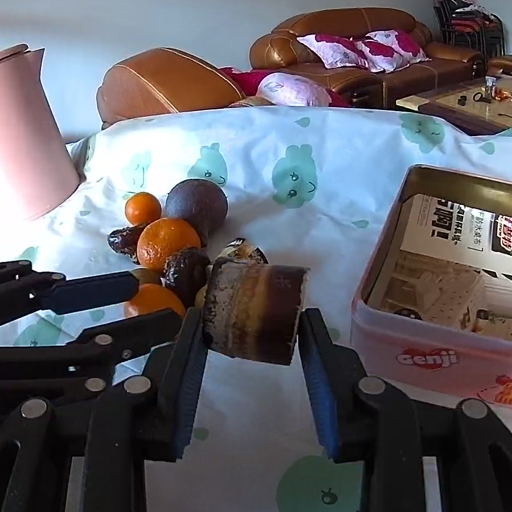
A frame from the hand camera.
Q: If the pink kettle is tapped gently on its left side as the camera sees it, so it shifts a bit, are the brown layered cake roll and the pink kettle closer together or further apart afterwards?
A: closer together
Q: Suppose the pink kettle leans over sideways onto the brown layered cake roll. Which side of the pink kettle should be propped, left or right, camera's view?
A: right
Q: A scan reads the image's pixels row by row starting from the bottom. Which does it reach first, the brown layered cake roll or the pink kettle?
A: the brown layered cake roll
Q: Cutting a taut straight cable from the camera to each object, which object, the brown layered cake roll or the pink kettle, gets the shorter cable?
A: the brown layered cake roll
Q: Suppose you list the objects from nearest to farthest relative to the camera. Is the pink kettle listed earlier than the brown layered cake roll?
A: no
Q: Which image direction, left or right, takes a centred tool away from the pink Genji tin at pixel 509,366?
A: left
